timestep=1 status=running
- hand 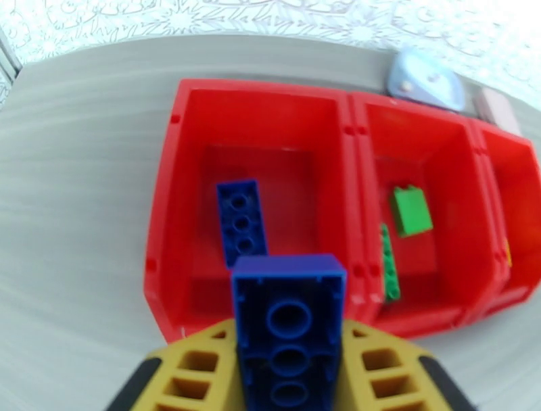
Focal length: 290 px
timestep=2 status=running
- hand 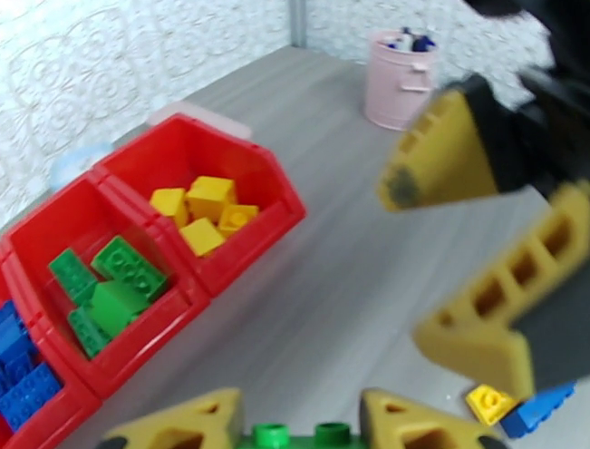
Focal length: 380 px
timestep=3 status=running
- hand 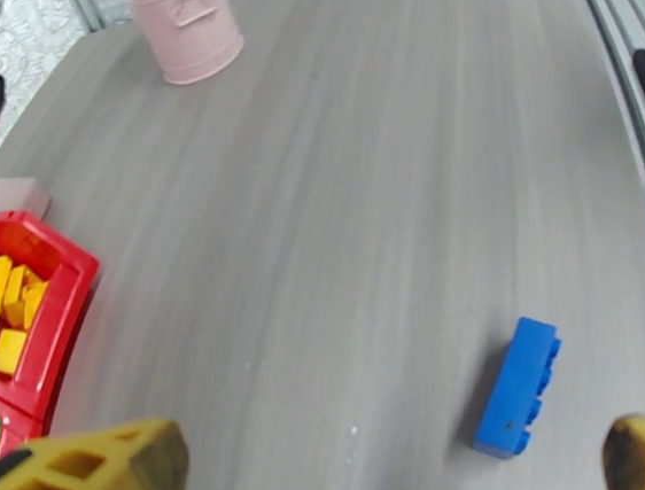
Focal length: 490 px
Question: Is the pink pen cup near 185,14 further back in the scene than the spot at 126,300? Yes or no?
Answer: yes

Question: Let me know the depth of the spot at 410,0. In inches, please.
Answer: 17.2 inches, roughly.

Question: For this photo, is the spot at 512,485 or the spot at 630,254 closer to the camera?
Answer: I'd say the spot at 512,485.

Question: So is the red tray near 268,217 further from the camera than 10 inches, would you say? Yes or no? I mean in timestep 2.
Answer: yes

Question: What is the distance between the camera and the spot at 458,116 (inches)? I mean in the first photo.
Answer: The camera is 7.9 inches from the spot at 458,116.

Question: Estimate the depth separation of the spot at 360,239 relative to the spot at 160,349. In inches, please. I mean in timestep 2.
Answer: Looks like 3.0 inches.

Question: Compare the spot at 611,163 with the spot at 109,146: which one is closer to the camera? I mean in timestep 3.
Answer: The spot at 611,163 is nearer the lens.

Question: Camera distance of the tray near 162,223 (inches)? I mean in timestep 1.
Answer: Close to 5.5 inches.

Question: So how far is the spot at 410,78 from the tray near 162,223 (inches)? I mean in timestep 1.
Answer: 10.2 inches or so.

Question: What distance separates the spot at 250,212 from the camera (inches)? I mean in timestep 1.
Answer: It's 8.2 inches away.

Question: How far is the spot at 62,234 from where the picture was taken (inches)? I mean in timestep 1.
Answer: 7.7 inches from the camera.

